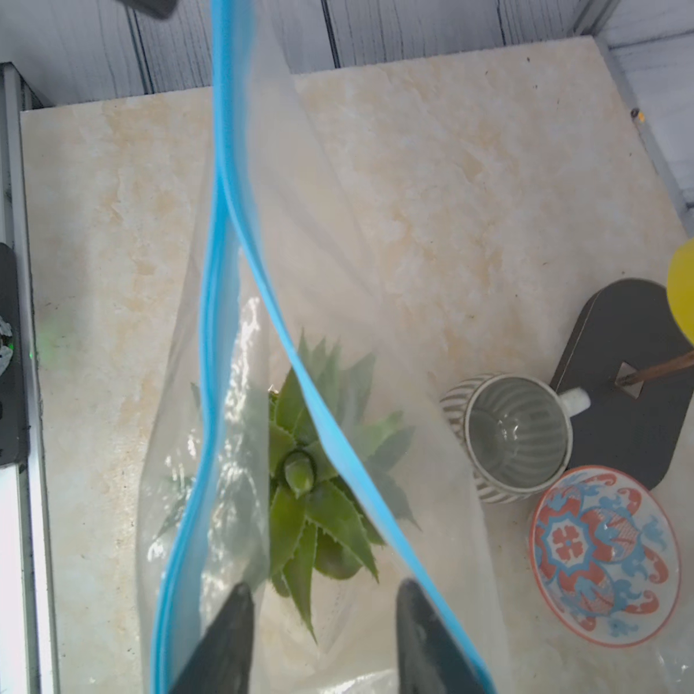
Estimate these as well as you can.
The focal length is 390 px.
Q: Moving the cup the greatest distance sideways to touch a side border, which border, left or right, would it touch? Answer in JSON.
A: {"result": "left"}
Q: A hand reaching in from which edge of the photo is more likely to knock the bowl at (602,545), left or right? Answer in JSON.
A: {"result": "right"}
Q: Someone directly behind the camera, looking where it looks, wants to face the bowl at (602,545). Should they turn left or right? Answer in JSON.
A: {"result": "right"}
